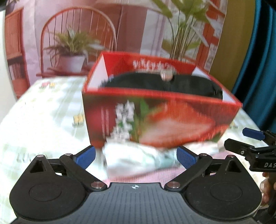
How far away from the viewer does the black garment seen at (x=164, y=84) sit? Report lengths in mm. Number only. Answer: 252
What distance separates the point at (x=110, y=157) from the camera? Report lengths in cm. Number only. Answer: 17.2
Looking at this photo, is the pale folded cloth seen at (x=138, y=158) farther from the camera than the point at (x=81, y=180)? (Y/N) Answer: Y
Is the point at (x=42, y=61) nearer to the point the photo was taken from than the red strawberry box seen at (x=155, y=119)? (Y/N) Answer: N
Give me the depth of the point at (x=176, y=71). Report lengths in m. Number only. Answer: 0.390
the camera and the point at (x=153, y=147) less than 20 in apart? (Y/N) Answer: Y
